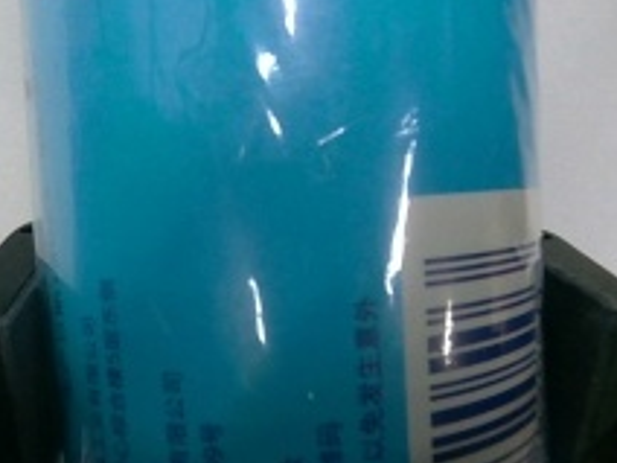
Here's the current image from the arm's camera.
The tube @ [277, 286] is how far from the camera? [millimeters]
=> Close to 58 mm.
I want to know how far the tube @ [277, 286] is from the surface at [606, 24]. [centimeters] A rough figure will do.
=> Close to 11 cm.
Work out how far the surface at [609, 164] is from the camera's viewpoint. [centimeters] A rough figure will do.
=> It's roughly 13 cm from the lens.
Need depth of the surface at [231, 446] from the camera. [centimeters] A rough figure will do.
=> Roughly 6 cm.
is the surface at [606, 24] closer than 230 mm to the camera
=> yes
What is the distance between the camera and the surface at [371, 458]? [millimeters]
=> Estimated at 60 mm.
